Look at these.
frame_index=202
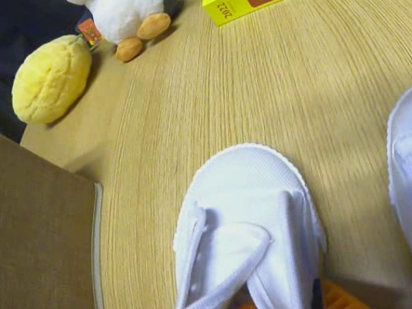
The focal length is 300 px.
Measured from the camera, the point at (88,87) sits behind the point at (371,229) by 34.1 cm.
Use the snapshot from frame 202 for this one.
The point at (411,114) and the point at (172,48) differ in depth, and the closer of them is the point at (411,114).
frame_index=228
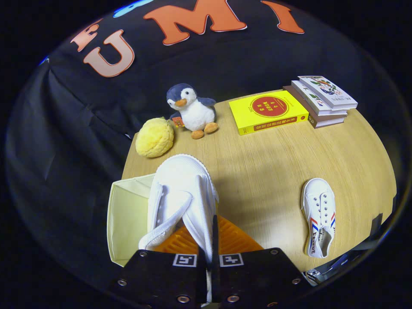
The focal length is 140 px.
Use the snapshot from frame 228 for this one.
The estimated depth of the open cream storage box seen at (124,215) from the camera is 30.3 cm.
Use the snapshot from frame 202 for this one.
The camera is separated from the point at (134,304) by 22.9 cm.
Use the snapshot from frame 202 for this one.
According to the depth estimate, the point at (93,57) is 55.9 cm from the camera.
